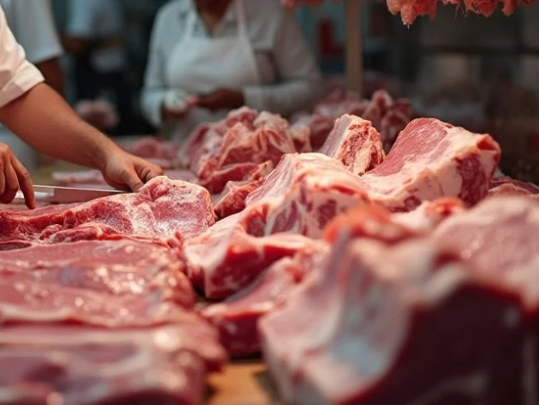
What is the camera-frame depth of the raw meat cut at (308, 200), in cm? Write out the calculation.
Edges: (245, 201), (371, 201)
Physical size parallel to the image plane ≈ 29.0 cm
Size in the image = 371 − 245 = 126 px
Focal length ≈ 1090 px
Depth = focal length × physical size / size in the image = 1090 × 29.0 / 126 = 250.9 cm
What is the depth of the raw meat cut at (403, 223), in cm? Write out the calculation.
Edges: (329, 222), (465, 210)
Physical size parallel to the image plane ≈ 23.2 cm
Size in the image = √((465 − 329)² + (222 − 210)²) = 137 px
Depth = focal length × physical size / size in the image = 1090 × 23.2 / 137 = 184.6 cm
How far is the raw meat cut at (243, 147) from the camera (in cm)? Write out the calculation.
Edges: (190, 165), (293, 139)
Physical size parallel to the image plane ≈ 39.7 cm
Size in the image = √((293 − 190)² + (165 − 139)²) = 106 px
Depth = focal length × physical size / size in the image = 1090 × 39.7 / 106 = 408.2 cm
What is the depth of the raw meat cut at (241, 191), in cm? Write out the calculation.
Edges: (263, 162), (221, 218)
Physical size parallel to the image plane ≈ 21.4 cm
Size in the image = √((263 − 221)² + (218 − 162)²) = 70 px
Depth = focal length × physical size / size in the image = 1090 × 21.4 / 70 = 333.2 cm
